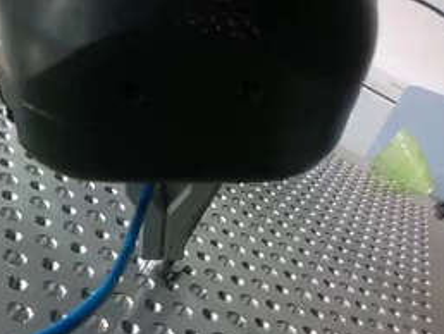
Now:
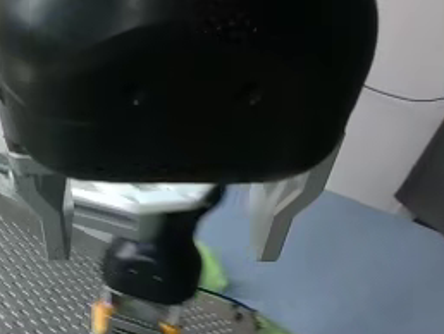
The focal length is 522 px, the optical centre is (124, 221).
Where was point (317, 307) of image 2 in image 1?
out of view
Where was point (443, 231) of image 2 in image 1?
out of view
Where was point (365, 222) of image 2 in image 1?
out of view
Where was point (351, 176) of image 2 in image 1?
out of view
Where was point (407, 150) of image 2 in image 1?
out of view
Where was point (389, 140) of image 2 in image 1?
out of view
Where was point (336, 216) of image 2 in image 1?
out of view
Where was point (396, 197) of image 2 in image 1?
out of view
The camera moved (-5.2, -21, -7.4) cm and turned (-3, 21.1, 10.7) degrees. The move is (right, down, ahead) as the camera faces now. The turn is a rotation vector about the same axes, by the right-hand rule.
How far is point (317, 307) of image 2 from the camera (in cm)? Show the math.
In image 1: out of view, so can't triangulate
Estimated depth ≈ 83.4 cm
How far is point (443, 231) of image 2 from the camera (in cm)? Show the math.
In image 1: out of view, so can't triangulate
Estimated depth ≈ 118.8 cm
